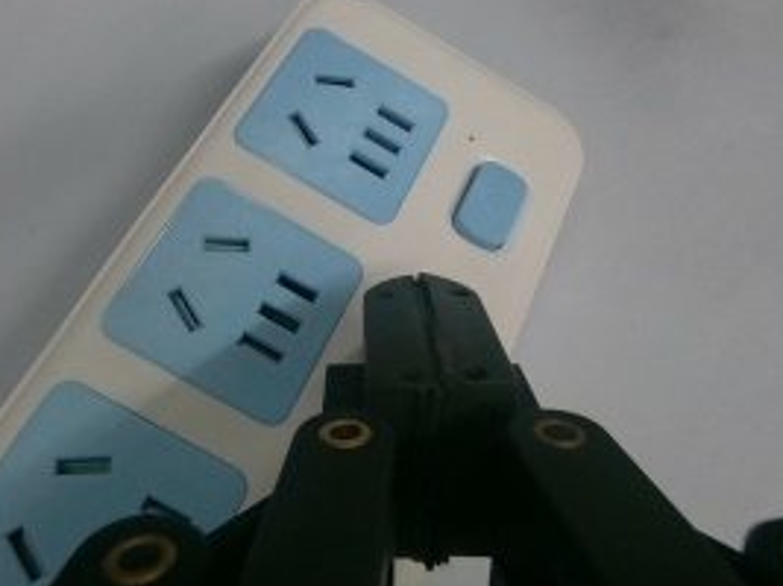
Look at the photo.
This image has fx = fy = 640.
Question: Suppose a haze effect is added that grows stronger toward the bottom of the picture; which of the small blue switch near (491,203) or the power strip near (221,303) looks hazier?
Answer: The power strip.

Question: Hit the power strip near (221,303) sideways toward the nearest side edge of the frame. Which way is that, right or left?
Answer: Left.

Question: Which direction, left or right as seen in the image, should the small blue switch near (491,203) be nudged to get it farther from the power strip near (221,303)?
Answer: Right.

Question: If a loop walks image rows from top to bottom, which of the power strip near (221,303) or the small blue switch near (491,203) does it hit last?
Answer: The power strip.

